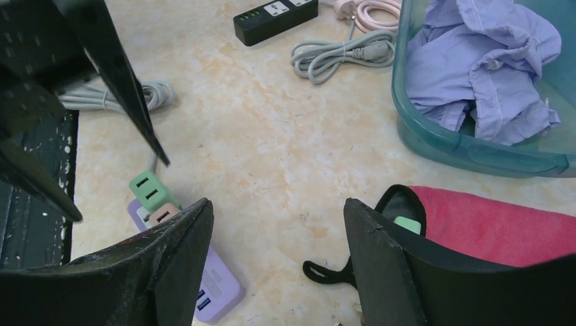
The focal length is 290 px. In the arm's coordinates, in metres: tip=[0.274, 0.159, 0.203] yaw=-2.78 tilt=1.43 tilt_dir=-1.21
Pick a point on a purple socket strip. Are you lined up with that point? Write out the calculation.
Purple socket strip: pixel (221, 293)
Spot straight below the gripper: (280, 280)
Offset right in the picture ~ -0.056 m
Offset up in the picture ~ -0.017 m
Picture right, in the arm's axes = (cos(yaw), sin(yaw)) = (cos(-2.78), sin(-2.78)) = (-0.935, -0.354)
Picture up, in the arm's axes = (-sin(yaw), cos(yaw)) = (0.354, -0.935)
Move = offset right * picture right + offset up * picture up = -0.056 * (-0.935, -0.354) + (-0.017) * (0.354, -0.935) = (0.046, 0.036) m
Target = tip + move = (0.274, 0.159) + (0.046, 0.036) = (0.320, 0.195) m
Length of the move = sqrt(0.046**2 + 0.036**2) = 0.058 m
Lined up (within 0.02 m)? 0.058 >= 0.02, so no
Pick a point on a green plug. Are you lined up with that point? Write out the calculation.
Green plug: pixel (153, 193)
Spot straight below the gripper: (280, 280)
Offset right in the picture ~ -0.124 m
Offset up in the picture ~ 0.065 m
Picture right, in the arm's axes = (cos(yaw), sin(yaw)) = (cos(-2.78), sin(-2.78)) = (-0.935, -0.354)
Picture up, in the arm's axes = (-sin(yaw), cos(yaw)) = (0.354, -0.935)
Move = offset right * picture right + offset up * picture up = -0.124 * (-0.935, -0.354) + 0.065 * (0.354, -0.935) = (0.139, -0.017) m
Target = tip + move = (0.274, 0.159) + (0.139, -0.017) = (0.413, 0.142) m
Length of the move = sqrt(0.139**2 + (-0.017)**2) = 0.140 m
Lined up (within 0.02 m)? 0.140 >= 0.02, so no
